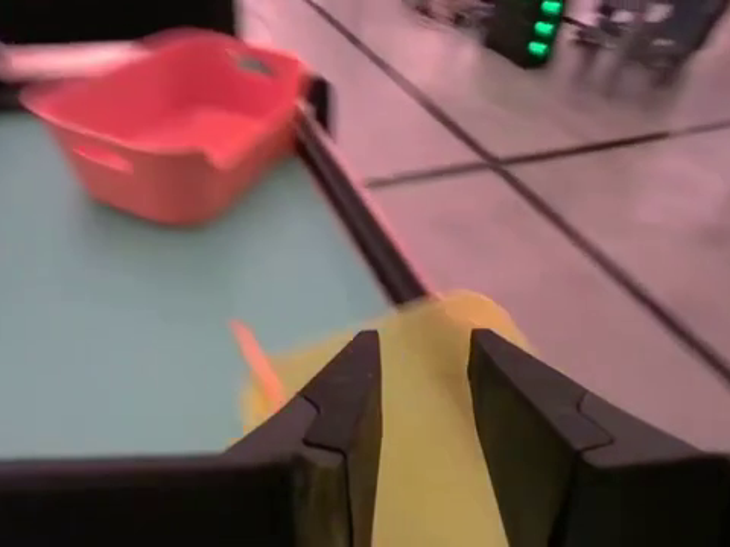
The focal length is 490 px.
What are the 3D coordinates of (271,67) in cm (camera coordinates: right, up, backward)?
(-9.0, 19.9, -48.0)

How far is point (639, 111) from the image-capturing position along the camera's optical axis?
2.555m

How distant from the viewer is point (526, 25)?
2719mm

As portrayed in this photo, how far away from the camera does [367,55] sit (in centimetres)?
277.3

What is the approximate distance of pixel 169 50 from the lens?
46.6 centimetres

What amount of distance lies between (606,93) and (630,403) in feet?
6.777

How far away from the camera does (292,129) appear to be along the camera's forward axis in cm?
47.0

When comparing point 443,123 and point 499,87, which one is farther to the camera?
point 499,87

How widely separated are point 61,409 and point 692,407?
1.434 m

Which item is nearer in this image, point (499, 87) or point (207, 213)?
point (207, 213)

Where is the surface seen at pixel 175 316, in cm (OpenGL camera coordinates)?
(-12.4, -2.8, -32.8)

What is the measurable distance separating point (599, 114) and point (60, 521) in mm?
2844

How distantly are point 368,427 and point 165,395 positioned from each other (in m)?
0.244

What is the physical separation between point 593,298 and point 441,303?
1.421 m

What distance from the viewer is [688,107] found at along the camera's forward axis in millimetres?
2662

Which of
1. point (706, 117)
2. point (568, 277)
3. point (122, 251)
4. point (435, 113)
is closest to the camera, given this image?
point (122, 251)

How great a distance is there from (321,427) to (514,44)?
3.184 m

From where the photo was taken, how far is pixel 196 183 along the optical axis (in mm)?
361

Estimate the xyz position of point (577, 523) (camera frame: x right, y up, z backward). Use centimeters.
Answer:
(2.6, -3.1, -6.0)

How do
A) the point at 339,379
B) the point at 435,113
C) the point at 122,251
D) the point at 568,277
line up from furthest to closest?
the point at 435,113 > the point at 568,277 > the point at 122,251 > the point at 339,379

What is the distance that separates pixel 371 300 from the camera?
13.86 inches

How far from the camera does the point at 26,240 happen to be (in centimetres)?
36.8

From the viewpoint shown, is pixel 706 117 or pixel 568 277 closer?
pixel 568 277
